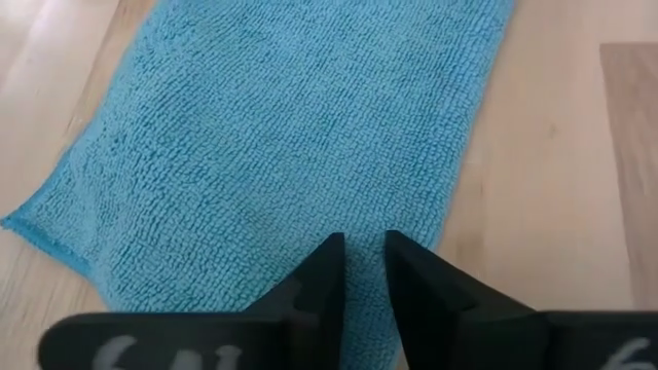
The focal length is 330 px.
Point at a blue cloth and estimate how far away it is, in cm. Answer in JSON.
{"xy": [275, 137], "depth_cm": 12.9}
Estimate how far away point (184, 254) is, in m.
0.12
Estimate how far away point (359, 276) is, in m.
0.11
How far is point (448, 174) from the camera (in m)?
0.12
